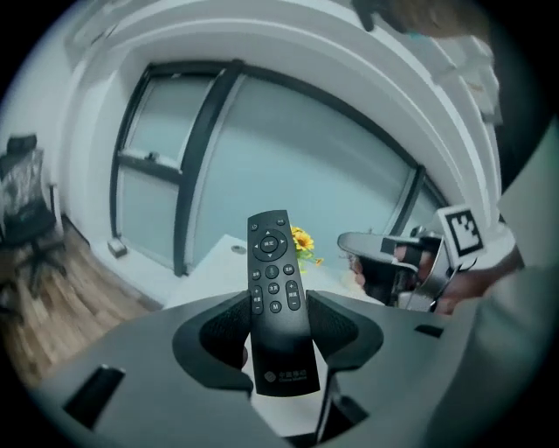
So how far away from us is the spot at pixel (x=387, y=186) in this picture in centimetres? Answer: 85.6 centimetres.
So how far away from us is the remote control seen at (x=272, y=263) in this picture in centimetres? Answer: 10.3 centimetres.
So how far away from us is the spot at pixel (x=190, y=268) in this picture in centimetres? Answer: 106.1 centimetres.
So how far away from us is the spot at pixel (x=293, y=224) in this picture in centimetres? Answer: 93.9 centimetres.
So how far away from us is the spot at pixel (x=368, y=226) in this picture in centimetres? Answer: 95.2 centimetres.
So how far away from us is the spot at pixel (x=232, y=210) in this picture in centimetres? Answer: 91.2 centimetres.
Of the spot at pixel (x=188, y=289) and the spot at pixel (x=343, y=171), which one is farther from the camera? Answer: The spot at pixel (x=343, y=171).
